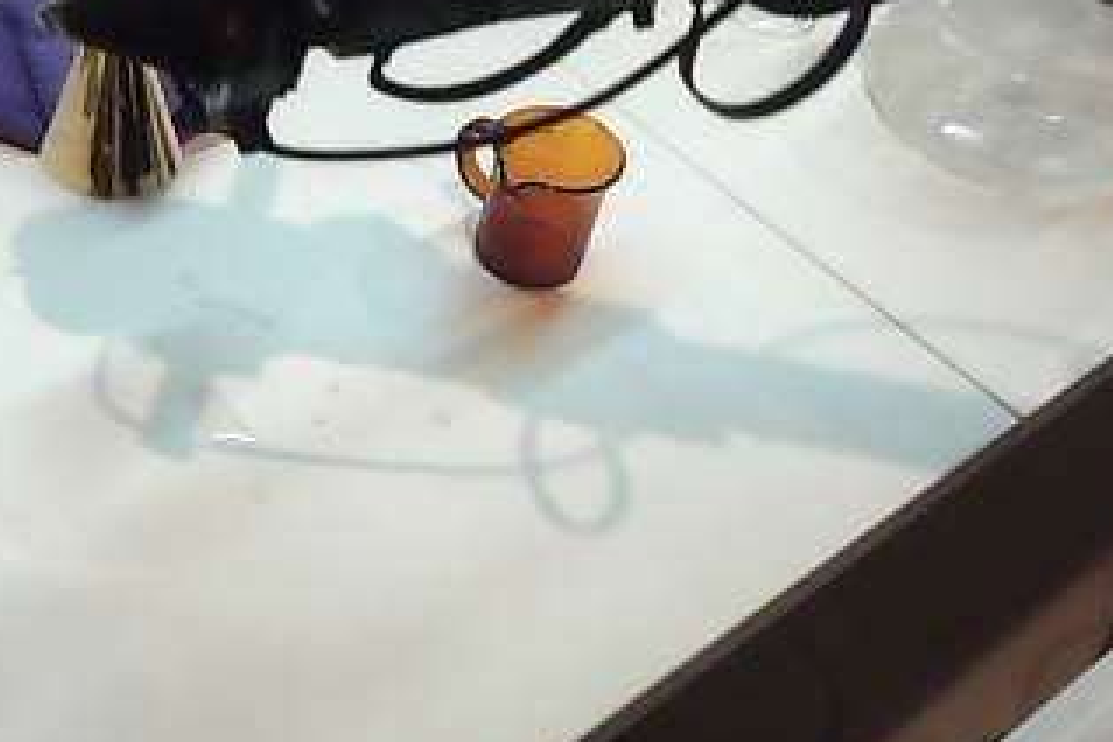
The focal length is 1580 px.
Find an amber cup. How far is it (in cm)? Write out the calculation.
Pixel: (540, 190)
Opposite edges: (485, 209), (615, 180)
Apparent size = sqrt((615 - 485)^2 + (209 - 180)^2) = 133 px
Physical size: about 5.7 cm
Depth = focal length * physical size / apparent size = 1580 * 5.7 / 133 = 67.7 cm
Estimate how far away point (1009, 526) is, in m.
1.580
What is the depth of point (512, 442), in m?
0.647
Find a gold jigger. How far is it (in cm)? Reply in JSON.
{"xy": [113, 141], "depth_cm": 58.6}
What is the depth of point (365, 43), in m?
0.515
